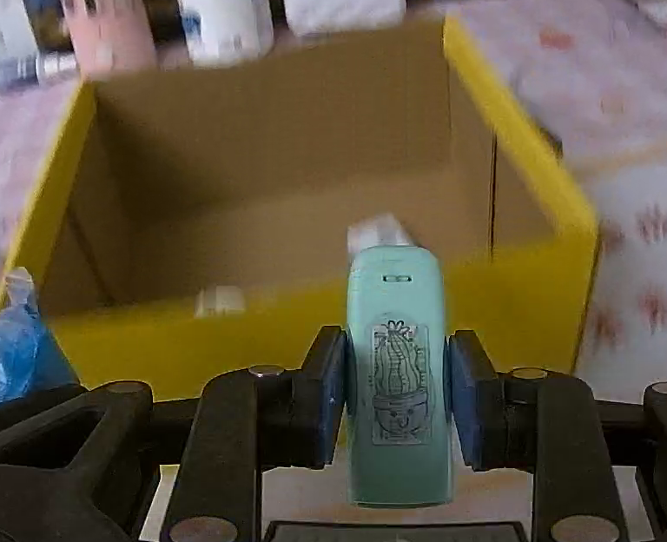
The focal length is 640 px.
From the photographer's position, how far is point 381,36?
0.39 metres

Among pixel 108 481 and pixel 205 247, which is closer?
pixel 108 481

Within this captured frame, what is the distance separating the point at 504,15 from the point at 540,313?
0.51 metres

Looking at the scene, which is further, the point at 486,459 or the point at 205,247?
the point at 205,247

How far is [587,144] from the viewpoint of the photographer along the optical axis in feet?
1.55

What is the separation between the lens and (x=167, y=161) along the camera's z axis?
43.3 cm

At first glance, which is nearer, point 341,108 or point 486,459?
point 486,459

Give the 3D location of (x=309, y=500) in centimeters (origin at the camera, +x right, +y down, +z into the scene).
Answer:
(-1.3, 11.0, 29.7)

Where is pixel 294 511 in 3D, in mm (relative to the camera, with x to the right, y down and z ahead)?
(-20, 114, 294)

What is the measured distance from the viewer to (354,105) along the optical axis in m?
0.42

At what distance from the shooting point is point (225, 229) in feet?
1.47

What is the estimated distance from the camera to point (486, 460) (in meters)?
0.10

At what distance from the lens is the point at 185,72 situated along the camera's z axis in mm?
392

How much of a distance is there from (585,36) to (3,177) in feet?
1.94

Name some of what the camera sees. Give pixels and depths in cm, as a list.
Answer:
- mint-green cactus-printed case (399, 387): 13.0 cm
- open yellow cardboard box (321, 214): 44.9 cm

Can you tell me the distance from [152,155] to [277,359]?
0.757 feet

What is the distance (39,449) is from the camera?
0.08m

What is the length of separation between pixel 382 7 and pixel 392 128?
0.27 m
